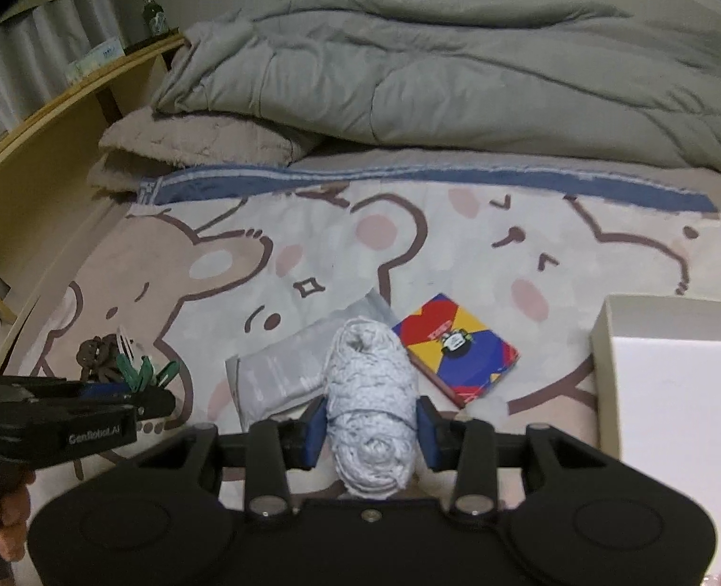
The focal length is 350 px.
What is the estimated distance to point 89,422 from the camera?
11.7 centimetres

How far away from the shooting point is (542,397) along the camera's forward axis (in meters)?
0.230

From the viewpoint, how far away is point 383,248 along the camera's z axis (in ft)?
1.181

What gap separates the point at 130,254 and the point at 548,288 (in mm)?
563

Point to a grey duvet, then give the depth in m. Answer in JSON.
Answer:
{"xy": [462, 84], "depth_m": 0.480}

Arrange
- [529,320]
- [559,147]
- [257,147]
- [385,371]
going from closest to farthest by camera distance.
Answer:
1. [385,371]
2. [529,320]
3. [559,147]
4. [257,147]

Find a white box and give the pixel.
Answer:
[675,392]

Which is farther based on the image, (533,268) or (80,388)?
(533,268)

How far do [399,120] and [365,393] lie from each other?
0.504 m

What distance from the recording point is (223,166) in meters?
0.519

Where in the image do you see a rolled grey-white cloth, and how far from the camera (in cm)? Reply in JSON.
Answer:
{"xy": [369, 406], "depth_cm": 11.8}

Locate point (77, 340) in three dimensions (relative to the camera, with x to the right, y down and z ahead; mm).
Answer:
(-388, 56, 361)

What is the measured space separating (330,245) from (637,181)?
0.446m

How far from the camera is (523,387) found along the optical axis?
240mm

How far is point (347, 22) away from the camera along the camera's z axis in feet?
1.834

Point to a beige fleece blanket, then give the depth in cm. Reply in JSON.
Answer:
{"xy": [192, 140], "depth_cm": 51.6}

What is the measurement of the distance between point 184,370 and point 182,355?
21 millimetres

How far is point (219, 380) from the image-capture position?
30.2cm

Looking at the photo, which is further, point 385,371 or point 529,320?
point 529,320

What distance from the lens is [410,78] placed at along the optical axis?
0.503 metres

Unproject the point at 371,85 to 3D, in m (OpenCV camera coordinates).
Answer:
(0.014, -0.342, 0.506)
